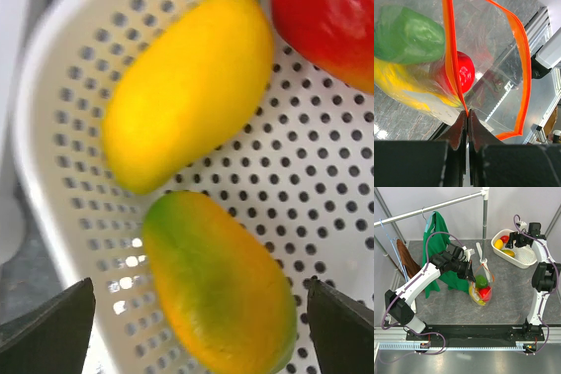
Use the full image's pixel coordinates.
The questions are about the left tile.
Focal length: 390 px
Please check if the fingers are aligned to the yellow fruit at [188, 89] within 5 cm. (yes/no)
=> Yes
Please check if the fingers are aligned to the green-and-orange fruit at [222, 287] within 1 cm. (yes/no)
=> No
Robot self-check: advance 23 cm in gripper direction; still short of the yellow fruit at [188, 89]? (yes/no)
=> No
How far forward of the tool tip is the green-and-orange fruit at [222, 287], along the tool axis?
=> 2.1 cm forward.
